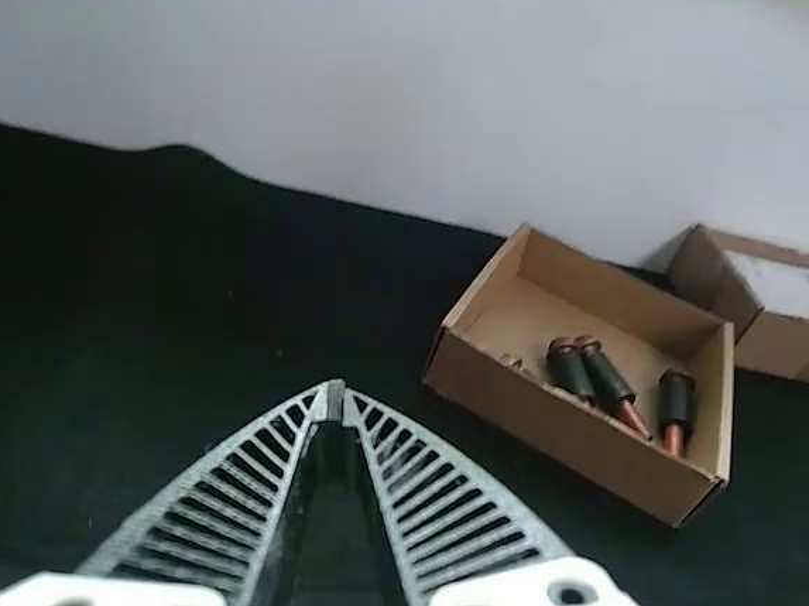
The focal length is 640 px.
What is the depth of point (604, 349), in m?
0.44
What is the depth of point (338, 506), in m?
0.28
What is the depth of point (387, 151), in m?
0.45
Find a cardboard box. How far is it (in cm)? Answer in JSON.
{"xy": [573, 451], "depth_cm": 33.6}
